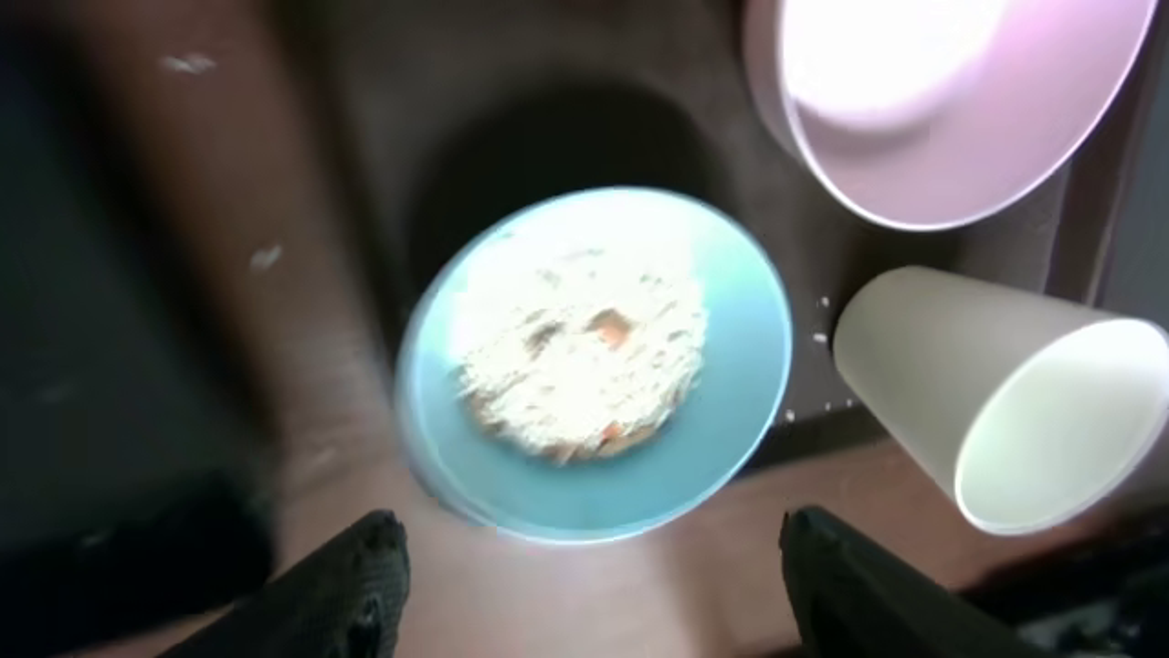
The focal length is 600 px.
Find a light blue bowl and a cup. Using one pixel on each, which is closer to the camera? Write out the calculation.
Light blue bowl: at (590, 501), depth: about 20.8 cm
Cup: at (1009, 377), depth: about 16.3 cm
Depths: 16.3 < 20.8
Answer: cup
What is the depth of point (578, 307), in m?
0.20
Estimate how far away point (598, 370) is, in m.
0.21
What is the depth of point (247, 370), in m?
0.20
